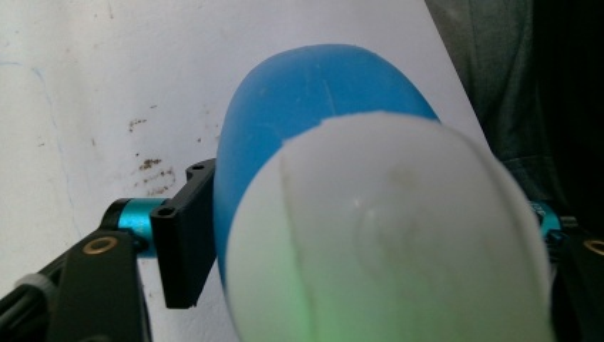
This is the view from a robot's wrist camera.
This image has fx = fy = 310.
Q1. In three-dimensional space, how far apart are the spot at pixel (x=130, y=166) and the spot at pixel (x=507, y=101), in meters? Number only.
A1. 0.346

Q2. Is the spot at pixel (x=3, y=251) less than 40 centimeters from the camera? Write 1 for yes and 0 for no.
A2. 1

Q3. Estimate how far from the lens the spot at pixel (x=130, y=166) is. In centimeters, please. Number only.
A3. 22.7

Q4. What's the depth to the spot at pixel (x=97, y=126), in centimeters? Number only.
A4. 23.2

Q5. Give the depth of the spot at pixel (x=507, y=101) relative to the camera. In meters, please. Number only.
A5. 0.305

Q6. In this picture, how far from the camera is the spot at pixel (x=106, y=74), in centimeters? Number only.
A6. 23.7

